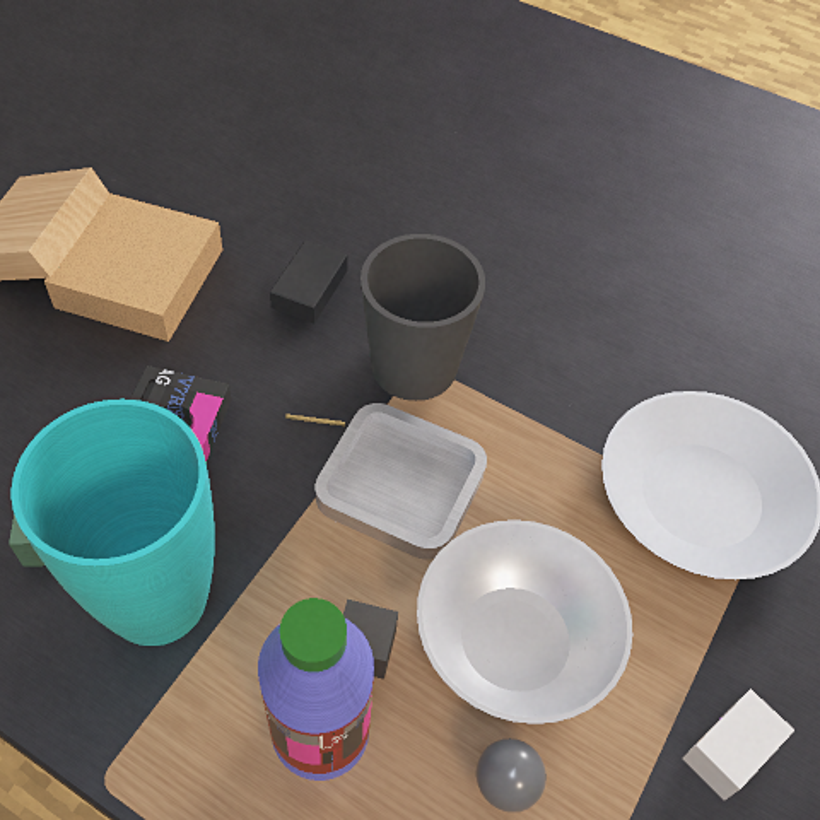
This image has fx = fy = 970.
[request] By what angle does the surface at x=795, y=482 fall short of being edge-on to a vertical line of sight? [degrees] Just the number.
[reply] 52
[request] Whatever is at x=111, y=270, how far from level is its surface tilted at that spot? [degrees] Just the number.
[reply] 0
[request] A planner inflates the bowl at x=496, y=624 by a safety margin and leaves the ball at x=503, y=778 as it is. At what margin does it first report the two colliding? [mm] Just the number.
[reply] 9
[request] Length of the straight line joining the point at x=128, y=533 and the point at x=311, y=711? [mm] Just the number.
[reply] 198
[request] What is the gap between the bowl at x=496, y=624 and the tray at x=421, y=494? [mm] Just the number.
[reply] 17
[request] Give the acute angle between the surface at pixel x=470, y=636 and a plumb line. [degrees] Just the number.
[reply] 87
